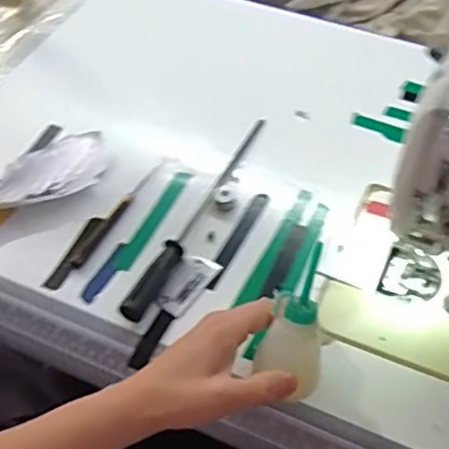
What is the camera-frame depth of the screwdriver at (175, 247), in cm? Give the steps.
Edge pixels: (266, 121), (125, 317)
Physical size parallel to the image plane ≈ 23.6 cm
Apparent size = √((266 - 125)² + (317 - 121)²) = 241 px
Focal length ≈ 580 px
Distance from the camera = focal length × physical size / apparent size = 580 × 23.6 / 241 = 56.8 cm
